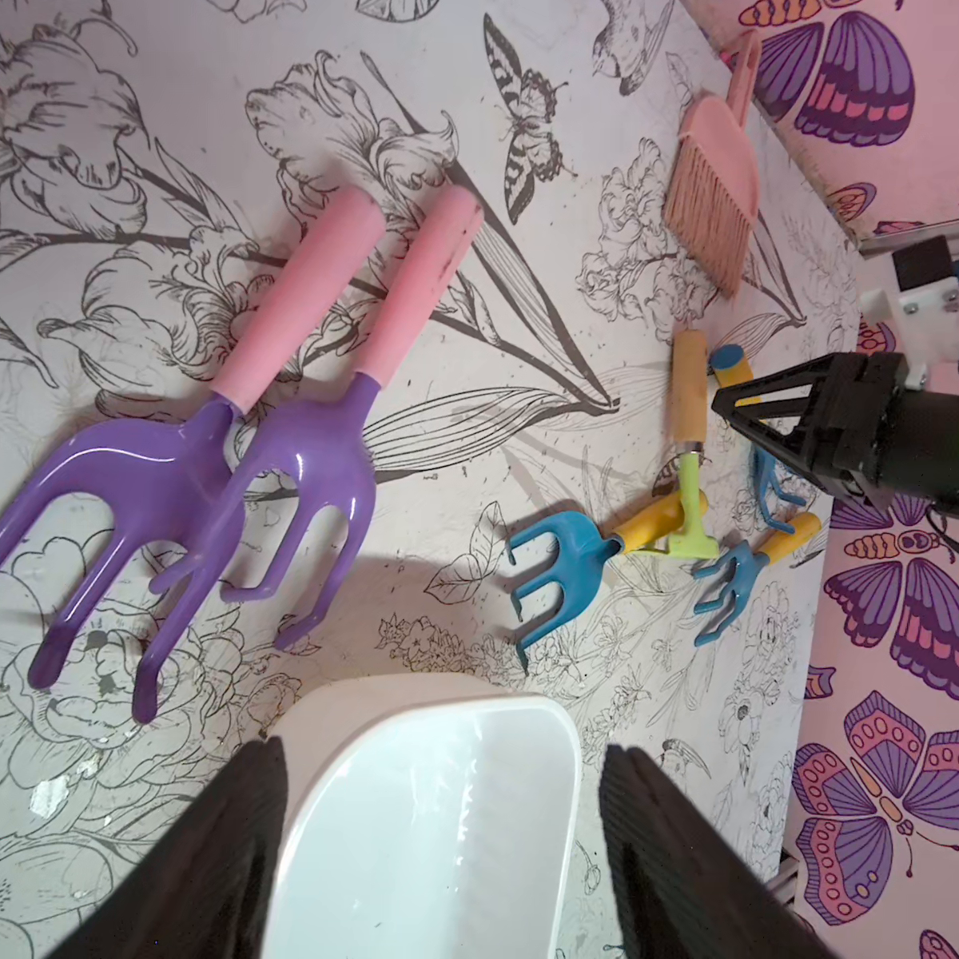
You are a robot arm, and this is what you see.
Query: Does the right half of the photo contain more or less of the wooden handle seen at 688,368 than the left half?
Result: more
Query: Taking the top-left corner as the origin, which would have the maximum y pixel coordinate, the yellow handle seen at 661,517 or the wooden handle seen at 688,368?
Result: the yellow handle
Query: Panning which way, right or left, would bring the yellow handle seen at 661,517 through the centre of the view before it exits?
Result: right
